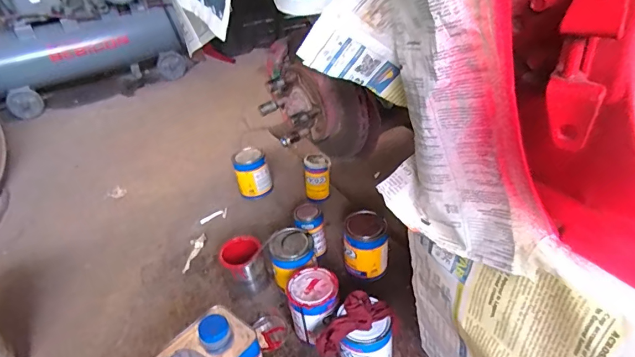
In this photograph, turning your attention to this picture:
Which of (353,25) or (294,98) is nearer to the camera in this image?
(353,25)

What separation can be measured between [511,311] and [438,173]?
0.132m

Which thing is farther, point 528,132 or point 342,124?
point 342,124

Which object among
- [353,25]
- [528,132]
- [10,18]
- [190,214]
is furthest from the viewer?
[10,18]

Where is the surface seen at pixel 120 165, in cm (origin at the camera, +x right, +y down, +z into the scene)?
(-74.1, -4.9, 162.0)

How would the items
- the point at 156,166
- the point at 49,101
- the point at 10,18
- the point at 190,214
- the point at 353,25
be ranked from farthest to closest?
the point at 49,101
the point at 10,18
the point at 156,166
the point at 190,214
the point at 353,25

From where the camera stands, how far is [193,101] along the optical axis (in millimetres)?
2048

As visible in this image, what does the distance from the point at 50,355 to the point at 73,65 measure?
5.446ft

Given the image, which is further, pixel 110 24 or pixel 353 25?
pixel 110 24

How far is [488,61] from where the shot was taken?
11.43 inches

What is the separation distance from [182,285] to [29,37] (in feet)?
5.859

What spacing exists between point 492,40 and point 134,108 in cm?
206.6

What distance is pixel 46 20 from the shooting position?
206.9 centimetres

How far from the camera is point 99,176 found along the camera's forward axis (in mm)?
1570

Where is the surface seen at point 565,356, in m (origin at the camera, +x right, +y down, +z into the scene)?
(0.188, 0.135, 0.328)

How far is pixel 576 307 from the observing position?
0.311m

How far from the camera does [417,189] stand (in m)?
0.437

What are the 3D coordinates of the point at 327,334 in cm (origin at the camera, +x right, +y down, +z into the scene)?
(1.9, 28.4, 78.5)

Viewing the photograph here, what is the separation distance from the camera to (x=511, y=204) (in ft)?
1.123

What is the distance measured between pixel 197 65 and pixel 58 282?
1.574 m

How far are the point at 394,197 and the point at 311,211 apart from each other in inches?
26.47

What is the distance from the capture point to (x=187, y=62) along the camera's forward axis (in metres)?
2.418

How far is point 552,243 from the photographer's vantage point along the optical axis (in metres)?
0.330
